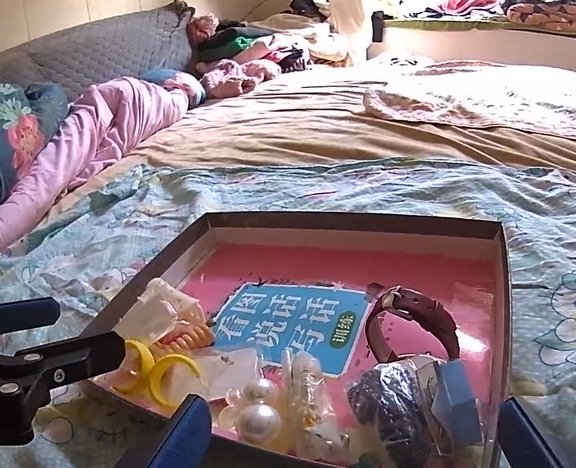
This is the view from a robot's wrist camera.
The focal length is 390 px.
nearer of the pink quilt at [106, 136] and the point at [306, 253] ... the point at [306, 253]
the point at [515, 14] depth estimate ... 6.5 feet
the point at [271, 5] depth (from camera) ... 8.6 feet
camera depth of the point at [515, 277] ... 0.9 feet
